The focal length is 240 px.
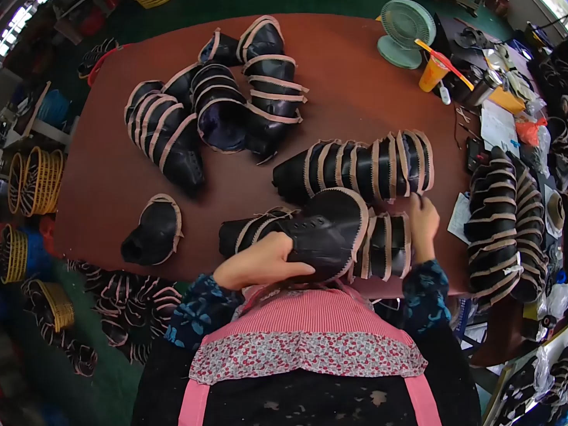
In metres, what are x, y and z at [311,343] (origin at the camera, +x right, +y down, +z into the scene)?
(0.032, 0.146, 0.239)

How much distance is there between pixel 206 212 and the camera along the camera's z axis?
2.321 feet

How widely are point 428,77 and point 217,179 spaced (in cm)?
85.4

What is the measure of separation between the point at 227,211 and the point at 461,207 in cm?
78.4

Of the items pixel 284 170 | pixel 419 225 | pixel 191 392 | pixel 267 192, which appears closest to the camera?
pixel 191 392

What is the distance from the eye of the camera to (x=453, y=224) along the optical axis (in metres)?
0.650

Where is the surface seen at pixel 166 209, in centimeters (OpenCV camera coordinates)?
(-37.5, -1.4, 69.5)

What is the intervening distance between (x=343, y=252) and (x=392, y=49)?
2.926ft

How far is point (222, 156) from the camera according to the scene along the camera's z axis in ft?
2.422

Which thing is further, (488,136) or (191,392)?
(488,136)

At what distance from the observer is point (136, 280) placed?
1179 millimetres

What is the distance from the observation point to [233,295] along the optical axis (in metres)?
0.338

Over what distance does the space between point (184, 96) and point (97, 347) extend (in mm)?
2118

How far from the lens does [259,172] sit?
0.729 metres

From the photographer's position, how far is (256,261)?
1.099 ft

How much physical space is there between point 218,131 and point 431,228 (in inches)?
26.94

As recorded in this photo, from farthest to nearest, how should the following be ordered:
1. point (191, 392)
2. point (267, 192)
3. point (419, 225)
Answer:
point (267, 192) > point (419, 225) > point (191, 392)

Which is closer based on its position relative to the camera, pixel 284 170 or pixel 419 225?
pixel 419 225

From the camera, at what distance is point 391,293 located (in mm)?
686

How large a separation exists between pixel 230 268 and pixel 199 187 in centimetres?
45.2

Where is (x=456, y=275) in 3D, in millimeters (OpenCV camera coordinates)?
(595, 207, 637)

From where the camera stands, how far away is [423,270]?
0.418m
